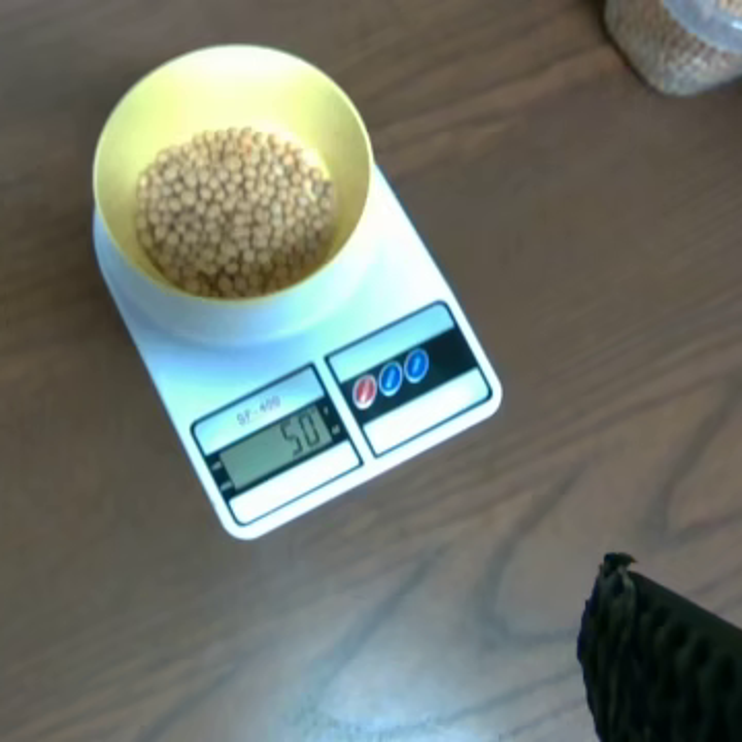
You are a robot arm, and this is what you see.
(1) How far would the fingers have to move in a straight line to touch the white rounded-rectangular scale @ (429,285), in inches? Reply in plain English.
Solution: About 10.4 inches straight-line.
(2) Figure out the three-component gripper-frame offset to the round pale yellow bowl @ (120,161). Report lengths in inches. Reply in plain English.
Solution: Head 2.7 inches to the left, 1.0 inches up and 9.5 inches forward.
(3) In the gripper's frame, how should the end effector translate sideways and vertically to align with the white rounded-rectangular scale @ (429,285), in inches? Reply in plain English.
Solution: The sideways and vertical offset from the gripper's axis to the white rounded-rectangular scale @ (429,285) is 3.1 inches to the right and 1.4 inches down.
